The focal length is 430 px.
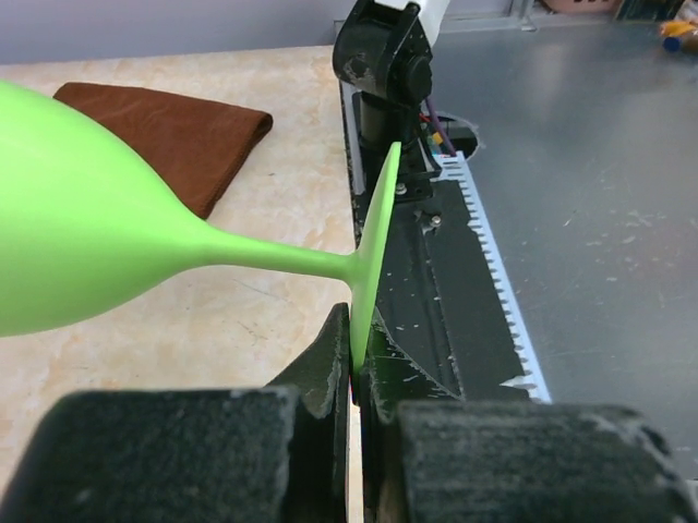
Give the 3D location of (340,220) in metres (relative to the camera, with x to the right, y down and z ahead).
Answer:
(-0.014, -0.042, 0.434)

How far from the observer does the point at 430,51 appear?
39.6 cm

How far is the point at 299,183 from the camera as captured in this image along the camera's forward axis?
467 mm

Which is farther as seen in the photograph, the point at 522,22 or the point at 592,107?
the point at 522,22

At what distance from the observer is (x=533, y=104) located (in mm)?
538

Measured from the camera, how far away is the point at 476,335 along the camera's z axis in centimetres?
34.9

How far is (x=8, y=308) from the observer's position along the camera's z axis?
10.4cm

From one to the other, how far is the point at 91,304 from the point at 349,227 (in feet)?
1.064

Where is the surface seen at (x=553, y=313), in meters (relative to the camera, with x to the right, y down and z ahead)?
(0.170, 0.043, 0.361)

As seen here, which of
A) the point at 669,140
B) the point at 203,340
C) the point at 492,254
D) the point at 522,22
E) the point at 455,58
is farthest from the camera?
the point at 522,22

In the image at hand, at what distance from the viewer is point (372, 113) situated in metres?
0.440

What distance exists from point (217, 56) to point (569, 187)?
1.717 ft

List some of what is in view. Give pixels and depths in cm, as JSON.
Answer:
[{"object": "bowl", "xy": [76, 219], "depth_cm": 10.3}]

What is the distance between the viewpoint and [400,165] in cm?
45.8

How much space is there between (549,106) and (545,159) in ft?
0.352

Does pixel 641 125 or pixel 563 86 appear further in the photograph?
pixel 563 86

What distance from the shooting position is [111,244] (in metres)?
0.109

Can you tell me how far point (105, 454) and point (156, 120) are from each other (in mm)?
561
